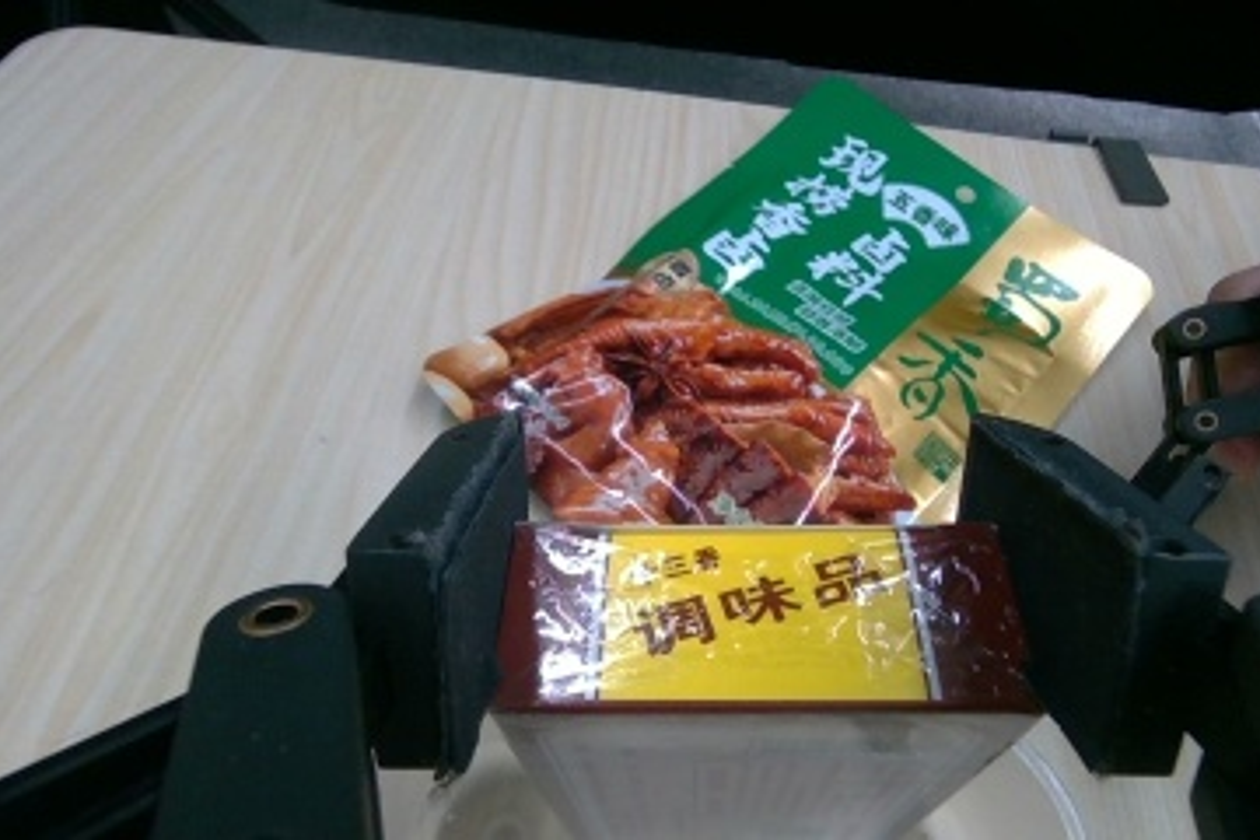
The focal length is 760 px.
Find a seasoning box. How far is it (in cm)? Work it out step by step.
Pixel: (761, 638)
Edge pixels: (502, 679), (1023, 679)
Span in pixels = 1023 − 502 = 521 px
Physical span ≈ 5.4 cm
Distance = focal length × physical span ÷ span in pixels = 760 × 5.4 ÷ 521 = 7.9 cm
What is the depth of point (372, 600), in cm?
6.7
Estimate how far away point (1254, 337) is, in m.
0.187
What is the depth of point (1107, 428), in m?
0.267
